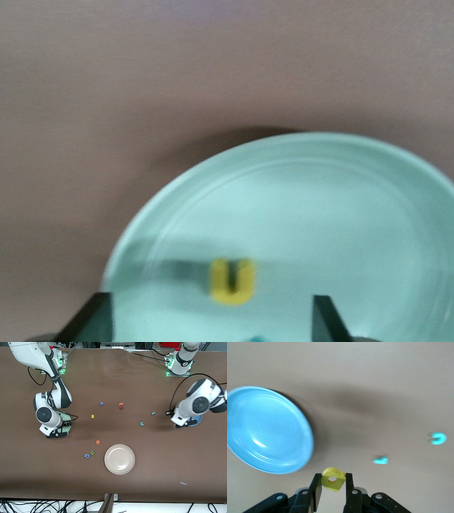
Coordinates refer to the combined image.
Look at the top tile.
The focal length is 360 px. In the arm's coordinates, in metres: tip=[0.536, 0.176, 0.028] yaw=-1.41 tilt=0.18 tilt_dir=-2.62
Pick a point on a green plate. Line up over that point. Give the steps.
Green plate: at (385, 211)
Where the gripper would land: (214, 275)
Error right in the image ~ 0.089 m
Error up in the image ~ 0.032 m
Image right, in the arm's axes = (cos(yaw), sin(yaw)) = (cos(-1.41), sin(-1.41)) = (0.160, -0.987)
Image up, in the arm's axes = (-sin(yaw), cos(yaw)) = (0.987, 0.160)
Move = error right * image right + error up * image up = 0.089 * (0.160, -0.987) + 0.032 * (0.987, 0.160) = (0.046, -0.083) m
New position = tip + move = (0.536, 0.176) + (0.046, -0.083) = (0.582, 0.093) m
Length of the move = sqrt(0.046**2 + (-0.083)**2) = 0.095 m
Lined up before moving (within 0.02 m)? 0.095 >= 0.02, so no
